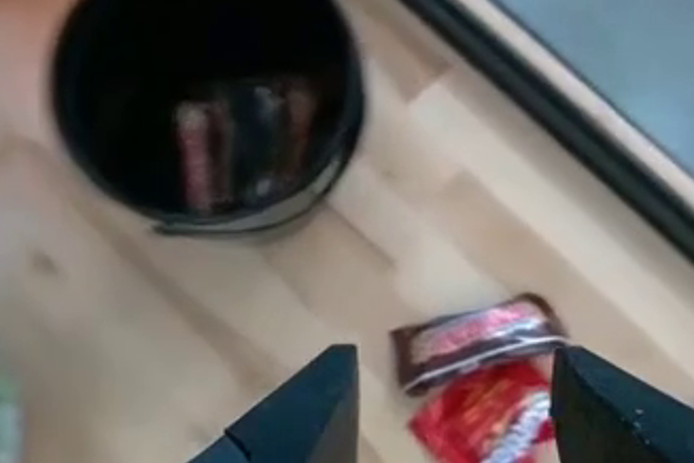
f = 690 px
Q1. What's the depth to the red sweet at (480, 389) in cm?
A1. 39.6

Q2. I'm trying to aim at the red sweet at (480, 389) — tell me the sideways and up/down shift. In cm, please.
A2. 3.1 to the right / 14.9 down

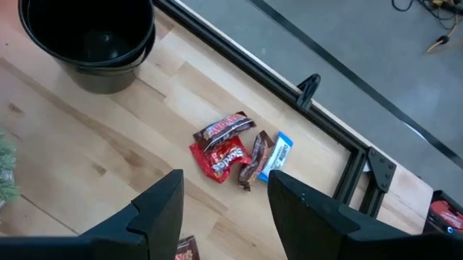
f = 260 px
Q3. What's the depth to the small candy group at (239, 150) in cm?
A3. 39.8

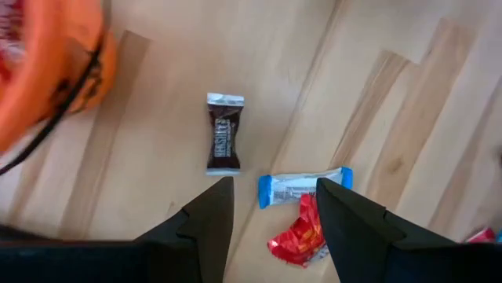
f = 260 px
Q4. What's the depth to the small brown candy at (223, 141) in cm?
A4. 22.0

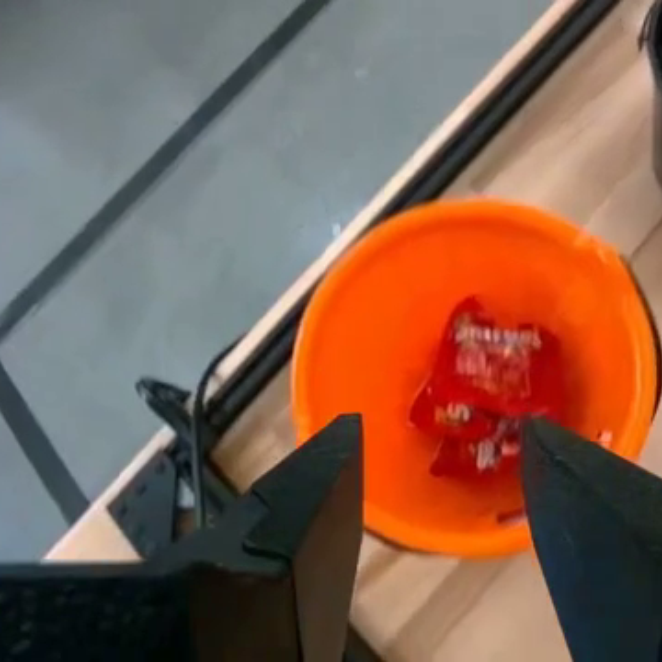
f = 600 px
Q5. What's the depth to the back edge held red sweets at (486, 385) in cm?
A5. 35.7

